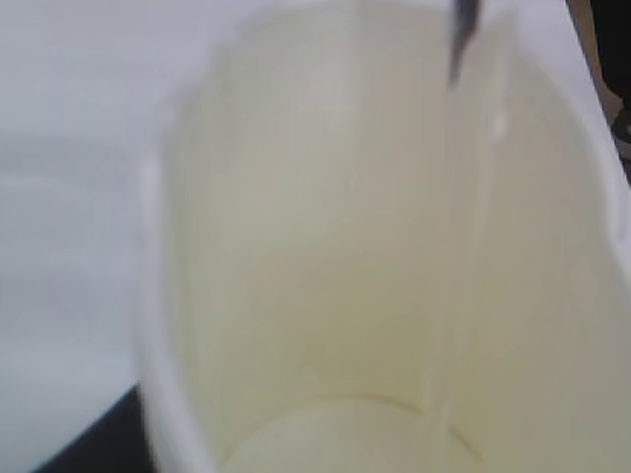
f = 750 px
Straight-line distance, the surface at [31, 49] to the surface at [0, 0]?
1.8 in
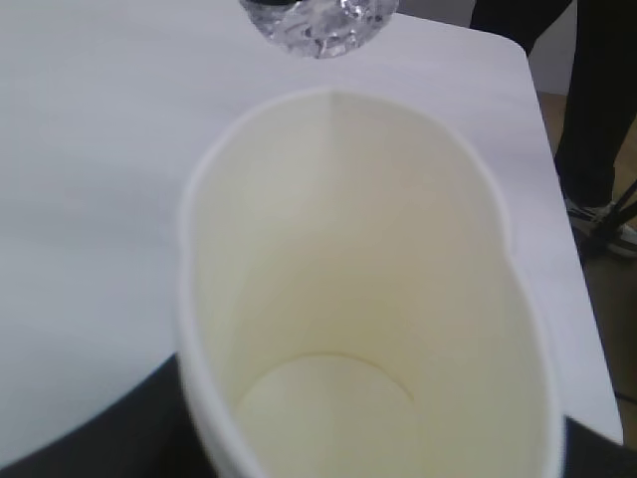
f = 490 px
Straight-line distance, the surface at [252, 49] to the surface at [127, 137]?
5.5 in
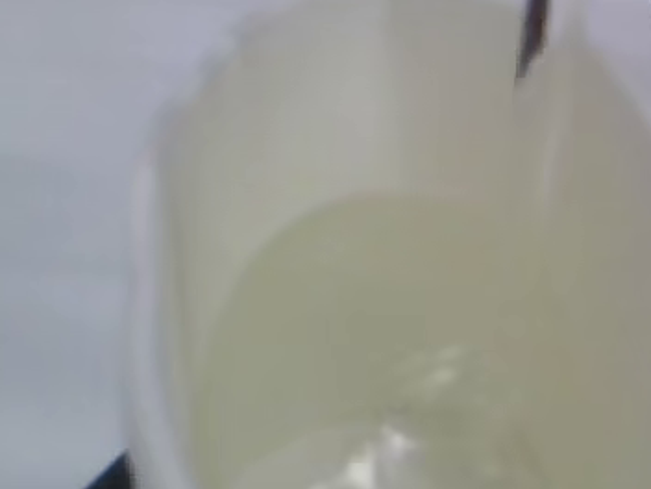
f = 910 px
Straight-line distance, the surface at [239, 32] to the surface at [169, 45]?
1.1 in
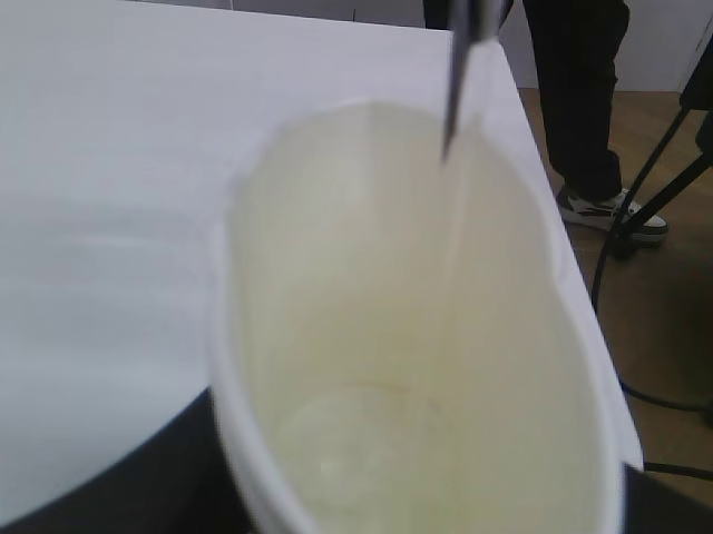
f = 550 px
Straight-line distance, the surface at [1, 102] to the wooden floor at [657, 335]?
43.7 in
